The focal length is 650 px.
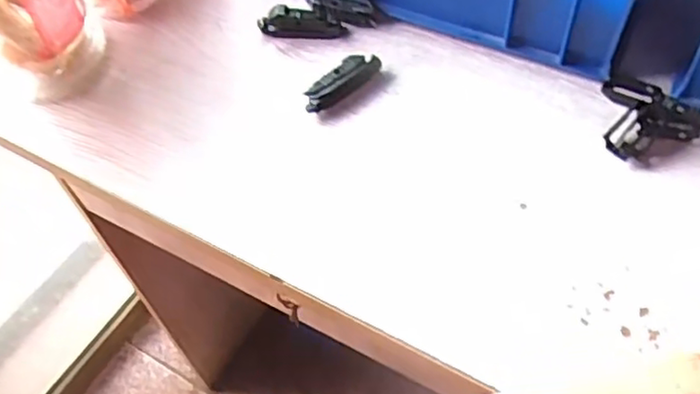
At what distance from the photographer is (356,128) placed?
0.547 m

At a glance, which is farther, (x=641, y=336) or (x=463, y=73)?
(x=463, y=73)

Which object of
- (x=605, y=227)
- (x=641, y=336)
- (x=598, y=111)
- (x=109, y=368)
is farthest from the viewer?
(x=109, y=368)

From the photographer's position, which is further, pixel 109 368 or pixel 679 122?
pixel 109 368

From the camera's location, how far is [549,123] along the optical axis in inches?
20.78

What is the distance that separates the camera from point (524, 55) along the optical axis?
22.29 inches

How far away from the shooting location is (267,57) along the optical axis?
59.2 cm

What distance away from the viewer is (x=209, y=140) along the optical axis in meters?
0.532

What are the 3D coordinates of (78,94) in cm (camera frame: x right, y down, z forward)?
(-24.1, -9.1, 57.2)

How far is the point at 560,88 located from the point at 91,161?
15.44 inches

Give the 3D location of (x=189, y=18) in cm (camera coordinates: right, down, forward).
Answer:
(-15.5, -17.3, 62.7)

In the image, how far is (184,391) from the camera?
120.8cm

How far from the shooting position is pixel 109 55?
23.77 inches

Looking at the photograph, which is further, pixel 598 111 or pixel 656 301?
pixel 598 111

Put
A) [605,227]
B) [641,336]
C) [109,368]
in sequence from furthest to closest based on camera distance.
[109,368]
[605,227]
[641,336]

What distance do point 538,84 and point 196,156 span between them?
0.962ft

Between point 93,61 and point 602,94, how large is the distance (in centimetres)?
44.6

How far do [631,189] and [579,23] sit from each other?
0.140m

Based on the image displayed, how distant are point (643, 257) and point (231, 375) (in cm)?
93.3

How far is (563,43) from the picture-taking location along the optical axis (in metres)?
0.537

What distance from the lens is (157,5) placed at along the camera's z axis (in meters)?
0.640

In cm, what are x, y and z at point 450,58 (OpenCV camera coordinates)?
(9.0, -12.3, 57.9)

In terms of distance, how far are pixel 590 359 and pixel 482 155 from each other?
17.9 cm
